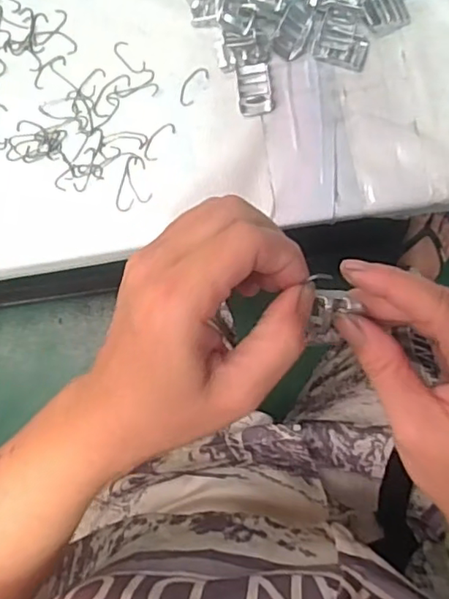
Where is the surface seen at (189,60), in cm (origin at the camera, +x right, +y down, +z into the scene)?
(-2.7, -18.2, 41.5)

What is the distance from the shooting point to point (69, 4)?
419 millimetres

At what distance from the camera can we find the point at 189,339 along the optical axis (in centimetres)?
21.7

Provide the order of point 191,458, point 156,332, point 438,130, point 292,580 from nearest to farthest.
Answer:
1. point 156,332
2. point 292,580
3. point 438,130
4. point 191,458

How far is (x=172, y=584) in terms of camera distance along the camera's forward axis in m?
0.261

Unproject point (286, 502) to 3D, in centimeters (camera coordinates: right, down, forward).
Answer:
(3.8, 12.8, 39.3)

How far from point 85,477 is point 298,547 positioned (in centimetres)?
12.8

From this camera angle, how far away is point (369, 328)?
266mm

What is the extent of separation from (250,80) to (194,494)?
11.52 inches

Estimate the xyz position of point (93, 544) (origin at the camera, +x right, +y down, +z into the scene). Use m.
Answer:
(-0.082, 0.149, 0.370)

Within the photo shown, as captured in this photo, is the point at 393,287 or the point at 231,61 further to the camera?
the point at 231,61

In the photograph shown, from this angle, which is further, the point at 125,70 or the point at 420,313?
the point at 125,70

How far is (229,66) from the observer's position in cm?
40.9

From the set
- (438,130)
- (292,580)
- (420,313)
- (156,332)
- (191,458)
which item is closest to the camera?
(156,332)

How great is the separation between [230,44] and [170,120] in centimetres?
7.0

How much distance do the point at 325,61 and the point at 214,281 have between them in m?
0.269

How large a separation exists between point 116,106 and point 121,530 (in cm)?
29.0

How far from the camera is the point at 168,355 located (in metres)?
0.218

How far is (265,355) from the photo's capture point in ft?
0.769

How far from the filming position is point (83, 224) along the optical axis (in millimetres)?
419

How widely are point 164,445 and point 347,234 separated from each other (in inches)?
33.89

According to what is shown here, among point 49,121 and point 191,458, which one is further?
point 191,458

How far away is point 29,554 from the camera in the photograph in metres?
0.279
